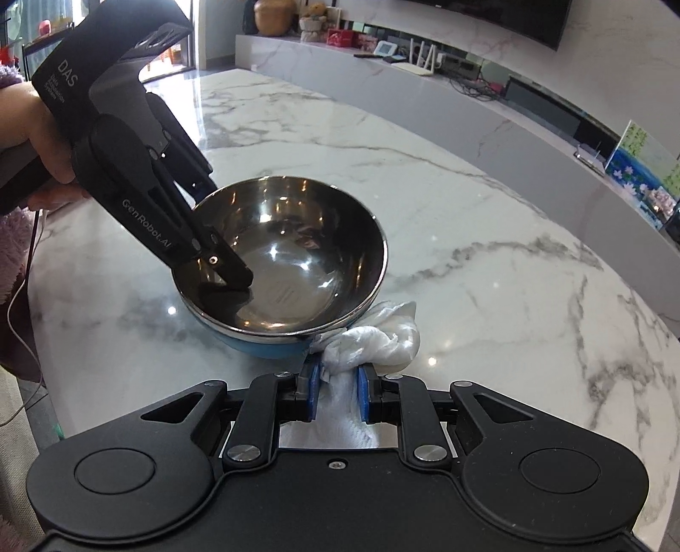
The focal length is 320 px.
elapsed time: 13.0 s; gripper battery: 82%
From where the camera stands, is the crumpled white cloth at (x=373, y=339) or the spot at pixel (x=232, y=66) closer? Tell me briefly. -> the crumpled white cloth at (x=373, y=339)
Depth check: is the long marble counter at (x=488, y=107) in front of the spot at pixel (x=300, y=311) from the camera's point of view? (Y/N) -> N.
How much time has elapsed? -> The elapsed time is 13.0 seconds.
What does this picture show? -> A black gripper holds a crumpled white cloth against a shiny metal bowl on a marble-patterned table, while a second hand-held gripper grips the bowl's side.
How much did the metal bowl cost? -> Can't tell from the photo.
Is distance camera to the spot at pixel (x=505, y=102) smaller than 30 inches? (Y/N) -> N.
